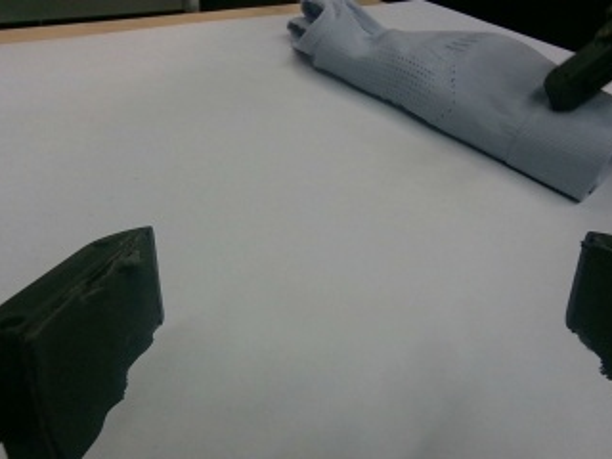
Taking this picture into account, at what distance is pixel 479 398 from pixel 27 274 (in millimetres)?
183

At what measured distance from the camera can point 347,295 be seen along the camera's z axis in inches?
7.11

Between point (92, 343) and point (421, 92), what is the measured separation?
11.35 inches

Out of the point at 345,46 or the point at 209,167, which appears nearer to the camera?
the point at 209,167

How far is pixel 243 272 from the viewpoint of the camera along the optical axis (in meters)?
0.18

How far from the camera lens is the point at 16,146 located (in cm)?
24.0

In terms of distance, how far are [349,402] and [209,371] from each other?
0.165 ft

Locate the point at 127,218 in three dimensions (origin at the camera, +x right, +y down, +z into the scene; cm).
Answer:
(-8.6, -0.5, 20.3)

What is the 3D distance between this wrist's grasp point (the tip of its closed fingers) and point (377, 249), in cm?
9.4

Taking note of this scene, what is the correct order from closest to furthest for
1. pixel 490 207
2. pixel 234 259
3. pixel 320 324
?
pixel 320 324 → pixel 234 259 → pixel 490 207

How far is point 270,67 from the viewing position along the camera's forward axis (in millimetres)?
367

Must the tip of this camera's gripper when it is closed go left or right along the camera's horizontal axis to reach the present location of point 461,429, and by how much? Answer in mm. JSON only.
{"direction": "right", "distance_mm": 39}

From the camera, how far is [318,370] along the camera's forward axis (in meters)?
0.15

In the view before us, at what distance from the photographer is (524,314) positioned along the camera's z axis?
0.18 m

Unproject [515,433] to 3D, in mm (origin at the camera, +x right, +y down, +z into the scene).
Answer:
(73, 71, 140)

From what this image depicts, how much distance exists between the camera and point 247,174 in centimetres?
24.1

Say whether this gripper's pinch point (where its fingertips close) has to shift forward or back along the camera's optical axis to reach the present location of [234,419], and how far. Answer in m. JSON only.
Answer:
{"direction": "forward", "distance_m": 0.023}

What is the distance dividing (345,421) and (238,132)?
7.76 inches

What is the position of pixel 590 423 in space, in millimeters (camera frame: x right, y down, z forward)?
(103, 70, 144)

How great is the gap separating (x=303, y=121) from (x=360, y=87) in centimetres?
7.6

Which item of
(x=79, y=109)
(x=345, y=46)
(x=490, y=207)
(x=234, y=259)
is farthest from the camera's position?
(x=345, y=46)

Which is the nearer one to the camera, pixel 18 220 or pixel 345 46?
pixel 18 220

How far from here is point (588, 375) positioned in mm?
159

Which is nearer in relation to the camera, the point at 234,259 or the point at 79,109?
the point at 234,259

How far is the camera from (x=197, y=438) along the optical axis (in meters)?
0.13

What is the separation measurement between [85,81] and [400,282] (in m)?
0.27

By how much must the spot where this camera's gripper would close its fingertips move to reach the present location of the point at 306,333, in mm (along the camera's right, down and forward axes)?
(-14, 33, 51)
